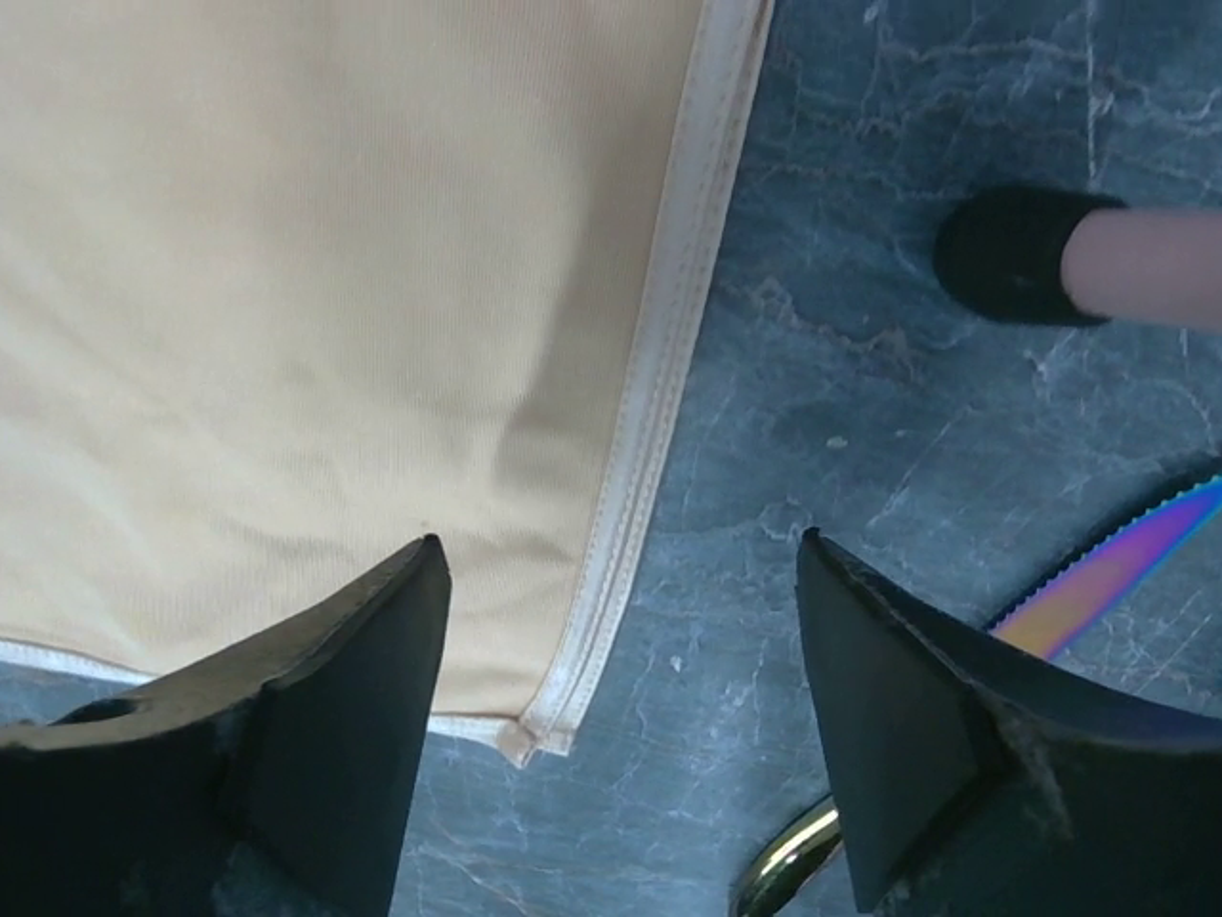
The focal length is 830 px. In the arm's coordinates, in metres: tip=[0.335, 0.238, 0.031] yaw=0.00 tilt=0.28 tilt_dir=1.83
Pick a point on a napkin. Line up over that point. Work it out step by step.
Napkin: pixel (205, 285)
Going straight down, the gripper lands at: (630, 478)
Offset right in the image ≈ -0.077 m
Offset up in the image ≈ 0.040 m
Image right, in the arm's axes = (cos(yaw), sin(yaw)) = (cos(0.00), sin(0.00)) = (1.000, 0.000)
Image up, in the arm's axes = (-sin(yaw), cos(yaw)) = (0.000, 1.000)
Move = offset right × image right + offset up × image up = -0.077 × (1.000, 0.000) + 0.040 × (0.000, 1.000) = (-0.077, 0.040) m
Goal = tip + move = (0.335, 0.238) + (-0.077, 0.040) = (0.258, 0.278) m
Distance to move = √((-0.077)² + 0.040²) = 0.087 m
Lined up before the move (within 0.02 m)? 0.087 ≥ 0.02, so no
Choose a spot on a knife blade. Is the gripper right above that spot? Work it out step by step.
Knife blade: pixel (1121, 564)
Going straight down, the gripper lands at: (630, 478)
Offset right in the image ≈ 0.100 m
Offset up in the image ≈ -0.013 m
Image right, in the arm's axes = (cos(yaw), sin(yaw)) = (cos(0.00), sin(0.00)) = (1.000, 0.000)
Image up, in the arm's axes = (-sin(yaw), cos(yaw)) = (0.000, 1.000)
Move = offset right × image right + offset up × image up = 0.100 × (1.000, 0.000) + (-0.013) × (0.000, 1.000) = (0.100, -0.013) m
Goal = tip + move = (0.335, 0.238) + (0.100, -0.013) = (0.435, 0.225) m
Distance to move = √(0.100² + (-0.013)²) = 0.101 m
Lined up (within 0.02 m)? 0.101 ≥ 0.02, so no
